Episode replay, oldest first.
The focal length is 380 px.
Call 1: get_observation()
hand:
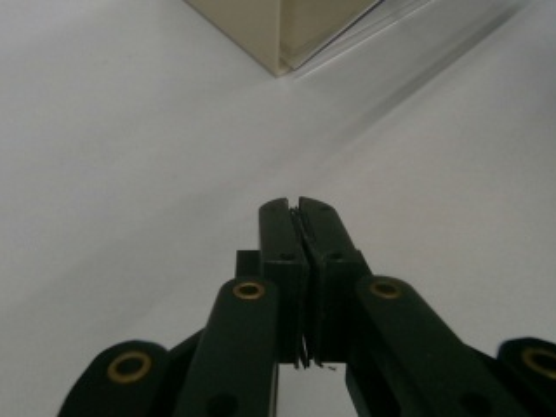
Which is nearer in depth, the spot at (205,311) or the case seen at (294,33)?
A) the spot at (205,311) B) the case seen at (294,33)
A
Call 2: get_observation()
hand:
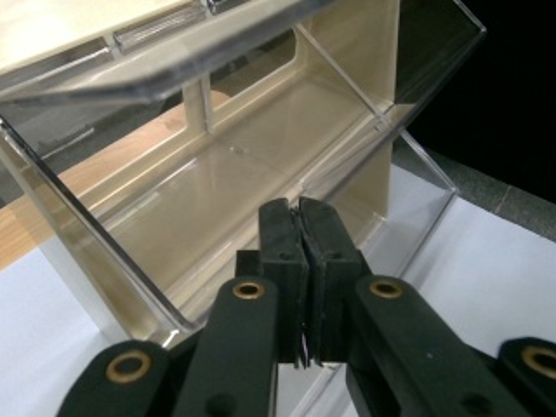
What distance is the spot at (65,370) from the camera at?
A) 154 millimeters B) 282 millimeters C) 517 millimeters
B
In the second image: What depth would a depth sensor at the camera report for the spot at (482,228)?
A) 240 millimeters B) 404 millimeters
B
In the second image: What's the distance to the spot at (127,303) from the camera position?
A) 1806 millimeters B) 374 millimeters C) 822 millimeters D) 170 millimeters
D
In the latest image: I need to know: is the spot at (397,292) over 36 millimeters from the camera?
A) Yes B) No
A
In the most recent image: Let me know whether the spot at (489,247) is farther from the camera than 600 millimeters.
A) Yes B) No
B
